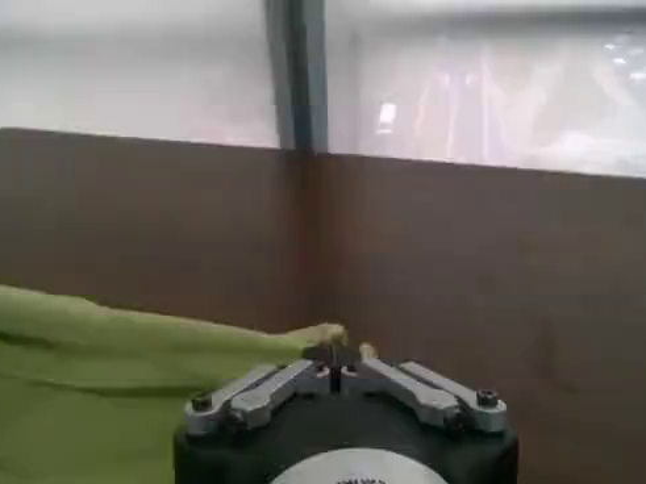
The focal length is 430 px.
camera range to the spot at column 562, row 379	0.300 metres
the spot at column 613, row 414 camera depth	0.277 metres
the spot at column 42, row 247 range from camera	0.462 metres
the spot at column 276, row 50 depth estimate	0.756 metres
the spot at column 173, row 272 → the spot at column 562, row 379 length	0.340 metres
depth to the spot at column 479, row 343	0.329 metres
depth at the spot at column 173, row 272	0.413 metres
